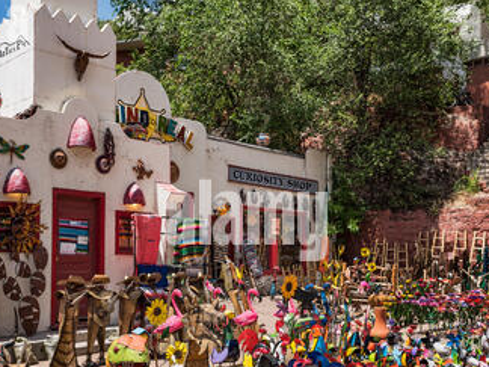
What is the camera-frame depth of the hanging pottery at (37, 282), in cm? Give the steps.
Edges: (37, 270), (37, 297)
Actual size across the line of sight: about 39.2 cm
Size in pixels = 297 - 270 = 27 px
Focal length: about 540 px
Depth = focal length * actual size / size in pixels = 540 * 39.2 / 27 = 784.0 cm
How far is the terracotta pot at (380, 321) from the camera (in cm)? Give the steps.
Edges: (383, 306), (378, 339)
Actual size across the line of sight: about 36.4 cm
Size in pixels = sqrt((383 - 378)^2 + (339 - 306)^2) = 33 px
Depth = focal length * actual size / size in pixels = 540 * 36.4 / 33 = 595.6 cm
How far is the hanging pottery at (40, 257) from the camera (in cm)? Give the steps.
Edges: (40, 244), (40, 270)
Actual size across the line of sight: about 38.1 cm
Size in pixels = 270 - 244 = 26 px
Depth = focal length * actual size / size in pixels = 540 * 38.1 / 26 = 791.3 cm
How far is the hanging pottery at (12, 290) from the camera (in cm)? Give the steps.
Edges: (12, 276), (12, 300)
Actual size across the line of sight: about 34.3 cm
Size in pixels = 300 - 276 = 24 px
Depth = focal length * actual size / size in pixels = 540 * 34.3 / 24 = 771.8 cm
